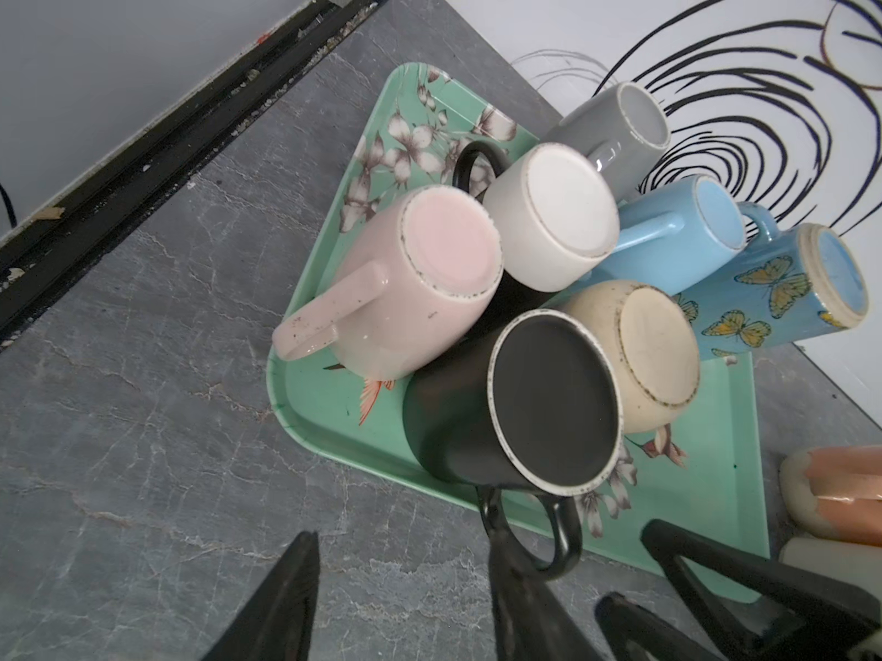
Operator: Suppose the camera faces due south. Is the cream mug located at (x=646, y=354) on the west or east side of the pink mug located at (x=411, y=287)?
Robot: west
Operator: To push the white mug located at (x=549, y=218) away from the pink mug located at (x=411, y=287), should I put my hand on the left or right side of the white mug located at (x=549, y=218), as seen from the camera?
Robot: left
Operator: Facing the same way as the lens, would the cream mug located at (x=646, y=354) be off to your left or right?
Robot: right
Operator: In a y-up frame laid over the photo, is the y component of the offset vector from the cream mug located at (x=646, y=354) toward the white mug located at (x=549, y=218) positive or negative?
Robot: positive
